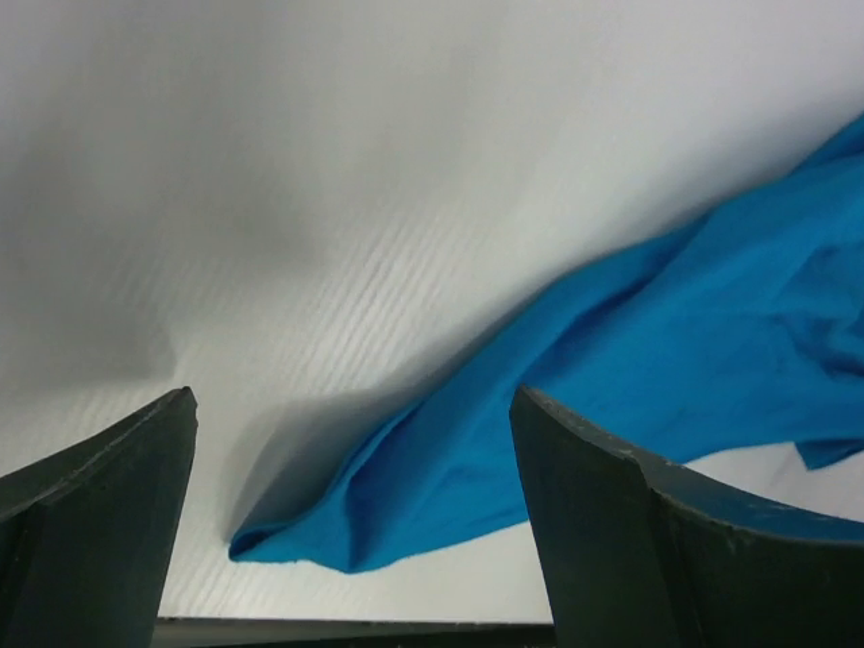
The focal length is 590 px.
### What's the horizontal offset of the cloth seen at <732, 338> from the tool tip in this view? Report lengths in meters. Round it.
0.19 to the right

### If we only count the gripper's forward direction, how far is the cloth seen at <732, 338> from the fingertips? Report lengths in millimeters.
96

